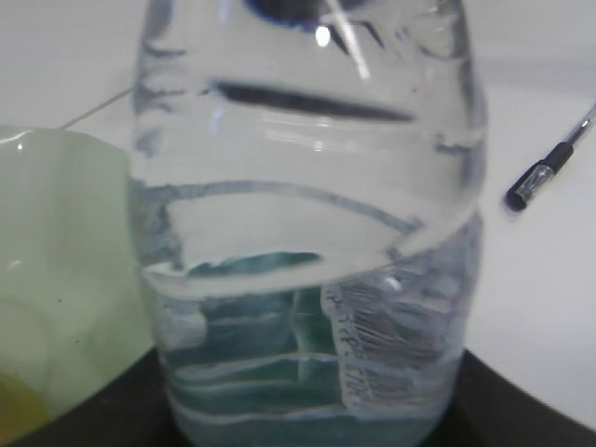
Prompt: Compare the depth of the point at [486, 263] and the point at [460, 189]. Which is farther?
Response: point at [460, 189]

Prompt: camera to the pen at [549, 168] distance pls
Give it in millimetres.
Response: 258

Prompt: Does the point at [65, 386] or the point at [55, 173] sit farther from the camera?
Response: point at [55, 173]

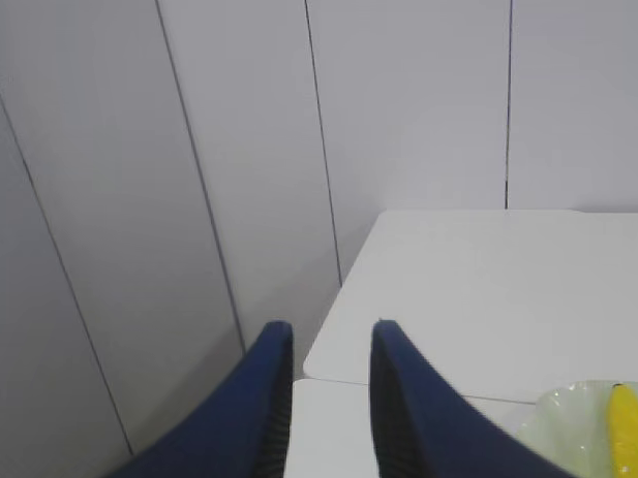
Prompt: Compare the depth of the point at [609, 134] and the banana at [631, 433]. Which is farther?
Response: point at [609, 134]

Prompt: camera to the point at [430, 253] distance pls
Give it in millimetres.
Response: 989

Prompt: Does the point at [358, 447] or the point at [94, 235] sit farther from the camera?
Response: point at [94, 235]

